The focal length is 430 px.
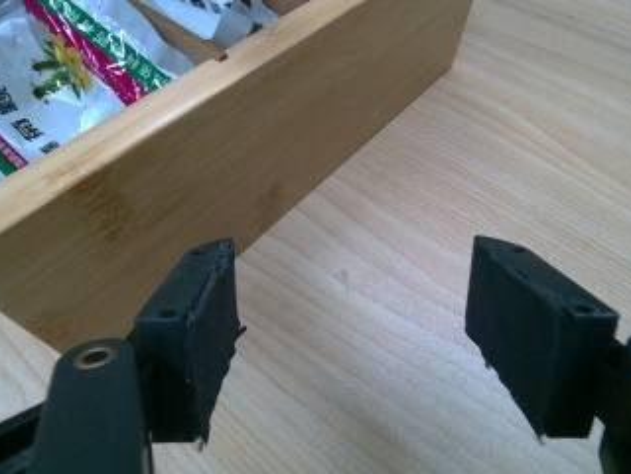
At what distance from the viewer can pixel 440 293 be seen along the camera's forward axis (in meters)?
0.16

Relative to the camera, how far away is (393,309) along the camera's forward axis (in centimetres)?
15.8

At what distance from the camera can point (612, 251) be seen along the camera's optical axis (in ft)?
0.57

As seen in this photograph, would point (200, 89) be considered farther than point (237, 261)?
No

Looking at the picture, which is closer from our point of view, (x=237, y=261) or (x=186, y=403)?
(x=186, y=403)

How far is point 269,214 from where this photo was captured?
6.70 inches

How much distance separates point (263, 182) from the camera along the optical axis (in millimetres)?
153

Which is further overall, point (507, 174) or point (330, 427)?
point (507, 174)

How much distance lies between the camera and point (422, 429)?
0.14 meters

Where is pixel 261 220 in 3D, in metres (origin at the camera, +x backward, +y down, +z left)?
(-0.167, -0.007, 0.021)

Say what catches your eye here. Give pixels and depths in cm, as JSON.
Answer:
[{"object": "green-and-white sachet", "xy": [26, 79], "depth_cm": 12.4}, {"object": "box wall", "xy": [166, 186], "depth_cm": 11.5}]

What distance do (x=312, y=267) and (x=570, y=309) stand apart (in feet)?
0.36

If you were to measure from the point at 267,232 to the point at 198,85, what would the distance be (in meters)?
0.08

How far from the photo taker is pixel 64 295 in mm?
108

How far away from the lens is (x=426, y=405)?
0.14 m

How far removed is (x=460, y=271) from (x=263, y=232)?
0.261 feet

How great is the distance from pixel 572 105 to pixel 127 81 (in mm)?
216

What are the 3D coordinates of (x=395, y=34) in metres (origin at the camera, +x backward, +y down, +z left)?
(-0.168, -0.079, -0.031)
